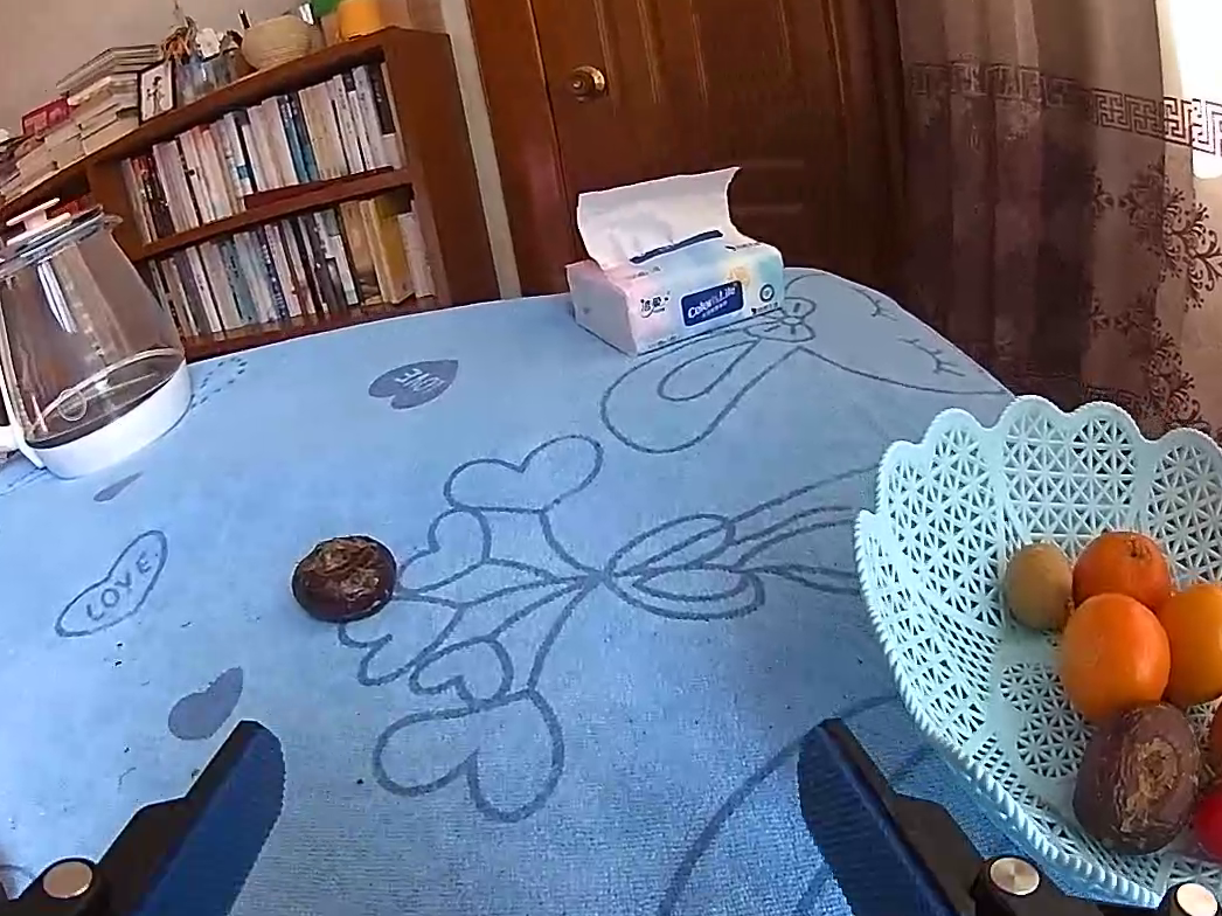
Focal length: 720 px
- With pixel columns counted from the left edge, is the centre column minus the round dark brown fruit at (344, 580)'s column positive or negative? Answer in JSON.
- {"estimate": "positive"}
- Would the claim that the tissue box at (707, 285) is larger than the round dark brown fruit at (344, 580) be incorrect for the real objects? Answer in JSON.
- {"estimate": "no"}
- If the camera turned toward the pale blue lattice basket at (1039, 474) and badly overshot, from which edge of the view would the pale blue lattice basket at (1039, 474) leave, left or right? Answer in JSON.
- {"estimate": "left"}
- If only a small patch of counter is free, is the tissue box at (707, 285) the worse one to put there rather than the round dark brown fruit at (344, 580)? Answer in JSON.
- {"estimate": "yes"}
